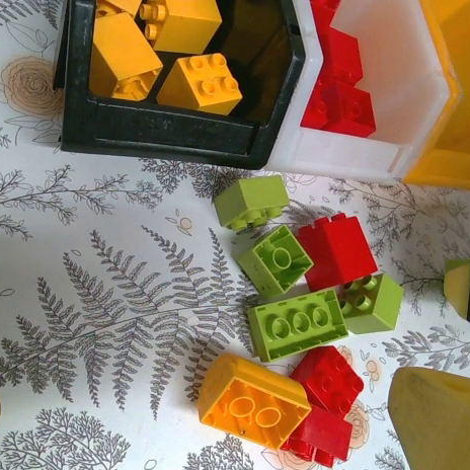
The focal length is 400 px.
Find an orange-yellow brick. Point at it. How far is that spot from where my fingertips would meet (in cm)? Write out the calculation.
Where the fingertips would meet: pixel (193, 388), depth ≈ 9.4 cm
Orange-yellow brick: pixel (248, 400), depth ≈ 19.7 cm
Ahead = object depth − fingertip depth = 19.7 − 9.4 = 10.3 cm
Right of the fingertips ≈ 3.0 cm
Down from the fingertips ≈ 4.4 cm
Straight-line distance = √(ahead² + right² + down²) = √(10.3² + 3.0² + 4.4²) = 11.6 cm
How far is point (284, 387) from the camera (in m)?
0.197
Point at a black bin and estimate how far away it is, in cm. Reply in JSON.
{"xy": [257, 37], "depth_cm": 23.2}
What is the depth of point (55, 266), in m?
0.202
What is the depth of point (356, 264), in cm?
24.4
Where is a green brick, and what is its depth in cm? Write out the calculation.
Pixel: (296, 324)
Edges: (288, 299), (304, 349)
Size in pixels = √((304 − 288)² + (349 − 299)²) = 52 px
True size ≈ 3.1 cm
Distance from the camera = focal length × true size ÷ size in pixels = 400 × 3.1 ÷ 52 = 23.8 cm
